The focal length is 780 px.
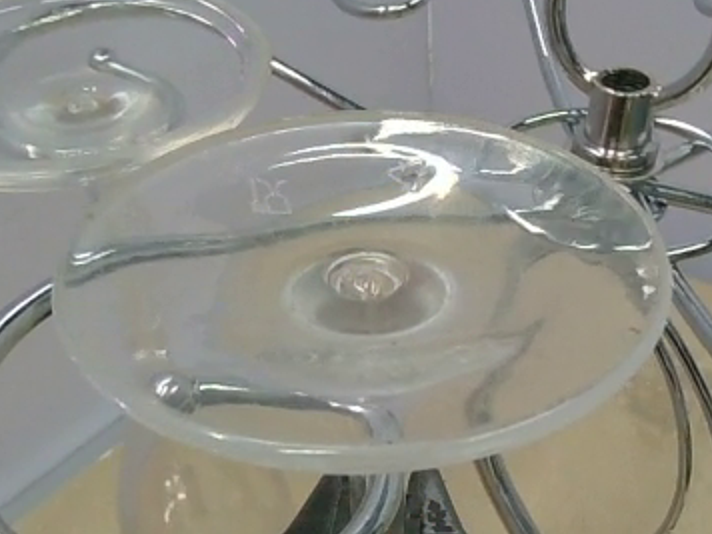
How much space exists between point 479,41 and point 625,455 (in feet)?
1.355

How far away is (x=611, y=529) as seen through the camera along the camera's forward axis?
0.449 meters

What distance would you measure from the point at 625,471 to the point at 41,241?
39.5 cm

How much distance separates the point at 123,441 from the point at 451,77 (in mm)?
458

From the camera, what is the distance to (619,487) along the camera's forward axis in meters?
0.475

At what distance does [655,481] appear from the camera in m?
0.477

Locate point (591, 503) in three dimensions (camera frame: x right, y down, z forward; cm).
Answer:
(14.8, 14.8, 46.6)

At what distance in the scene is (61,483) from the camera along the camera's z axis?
1.727 ft

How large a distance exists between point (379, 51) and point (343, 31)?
2.25 inches

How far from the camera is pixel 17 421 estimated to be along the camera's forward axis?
1.698 feet

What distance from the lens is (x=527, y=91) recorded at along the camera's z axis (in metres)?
0.724

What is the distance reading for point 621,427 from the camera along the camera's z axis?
0.518 meters

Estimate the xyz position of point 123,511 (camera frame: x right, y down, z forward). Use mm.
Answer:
(-148, 156, 496)

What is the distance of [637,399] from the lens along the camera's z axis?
21.19 inches
